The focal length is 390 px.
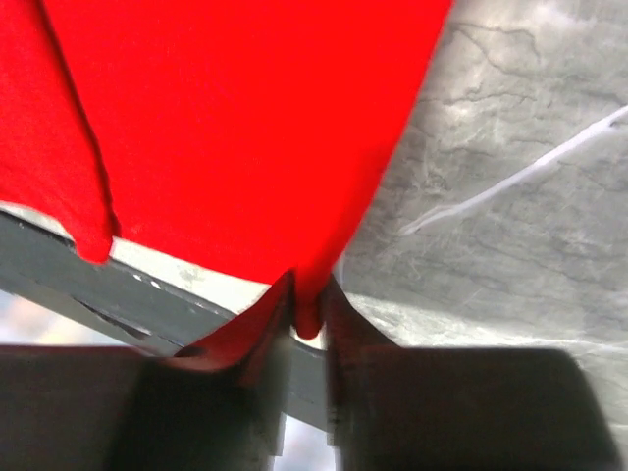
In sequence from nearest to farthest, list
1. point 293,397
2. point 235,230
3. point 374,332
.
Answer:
point 374,332 < point 235,230 < point 293,397

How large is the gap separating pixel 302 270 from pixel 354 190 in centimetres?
4.0

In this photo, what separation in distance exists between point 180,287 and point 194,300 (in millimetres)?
11

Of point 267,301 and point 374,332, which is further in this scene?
point 267,301

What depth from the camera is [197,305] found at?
211 millimetres

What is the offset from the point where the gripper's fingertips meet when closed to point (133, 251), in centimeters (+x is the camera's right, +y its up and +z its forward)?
(-8.8, 0.9, 4.2)

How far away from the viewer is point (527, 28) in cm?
7.0

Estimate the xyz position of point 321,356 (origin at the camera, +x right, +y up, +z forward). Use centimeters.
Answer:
(0.0, -6.6, 20.5)

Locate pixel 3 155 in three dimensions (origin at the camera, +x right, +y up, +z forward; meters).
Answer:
(-0.125, 0.031, 0.149)

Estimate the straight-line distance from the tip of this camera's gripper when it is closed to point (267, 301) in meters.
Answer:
0.040

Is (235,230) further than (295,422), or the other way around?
(295,422)

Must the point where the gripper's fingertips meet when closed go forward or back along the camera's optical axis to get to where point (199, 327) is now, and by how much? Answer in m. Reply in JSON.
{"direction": "forward", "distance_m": 0.079}

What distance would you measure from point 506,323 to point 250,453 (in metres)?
0.098

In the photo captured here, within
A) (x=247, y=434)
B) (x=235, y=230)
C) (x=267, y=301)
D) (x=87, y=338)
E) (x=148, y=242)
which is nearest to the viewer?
(x=247, y=434)

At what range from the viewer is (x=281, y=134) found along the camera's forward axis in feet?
0.331

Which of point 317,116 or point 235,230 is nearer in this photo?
point 317,116

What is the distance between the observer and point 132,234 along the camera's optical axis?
0.159 meters

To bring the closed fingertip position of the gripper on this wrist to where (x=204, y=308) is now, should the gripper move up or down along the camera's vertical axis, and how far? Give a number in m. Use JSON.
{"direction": "down", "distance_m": 0.023}

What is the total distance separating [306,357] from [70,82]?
0.535 ft

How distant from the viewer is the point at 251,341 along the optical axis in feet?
0.267

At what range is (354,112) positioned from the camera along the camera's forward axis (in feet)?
0.294

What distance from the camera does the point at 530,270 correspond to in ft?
0.365

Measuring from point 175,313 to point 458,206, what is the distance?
0.183 metres

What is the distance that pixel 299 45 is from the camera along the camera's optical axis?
0.083 meters

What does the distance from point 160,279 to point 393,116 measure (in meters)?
0.163

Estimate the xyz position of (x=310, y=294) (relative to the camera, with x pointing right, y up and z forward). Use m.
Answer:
(-0.004, -0.022, 0.135)

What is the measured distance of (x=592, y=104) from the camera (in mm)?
75
